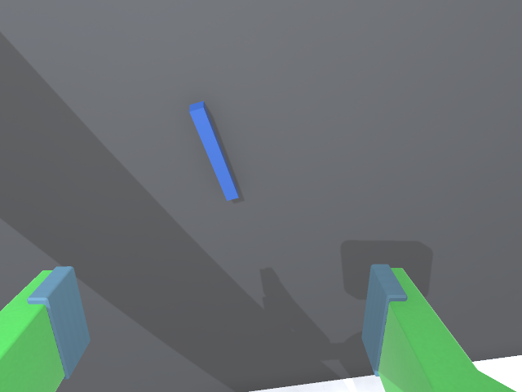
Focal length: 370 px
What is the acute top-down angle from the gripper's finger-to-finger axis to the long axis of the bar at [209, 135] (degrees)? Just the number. 76
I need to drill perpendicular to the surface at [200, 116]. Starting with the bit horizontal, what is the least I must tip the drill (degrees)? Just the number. 90
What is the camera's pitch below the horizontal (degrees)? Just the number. 49
